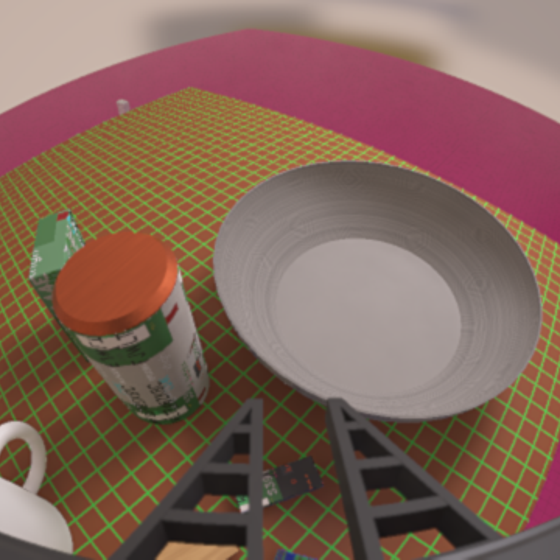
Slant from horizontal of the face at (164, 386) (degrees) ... 90
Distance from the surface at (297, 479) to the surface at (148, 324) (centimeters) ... 13.1
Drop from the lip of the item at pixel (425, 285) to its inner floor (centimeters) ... 6.2
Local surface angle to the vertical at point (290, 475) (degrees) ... 90
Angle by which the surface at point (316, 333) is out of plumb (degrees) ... 90
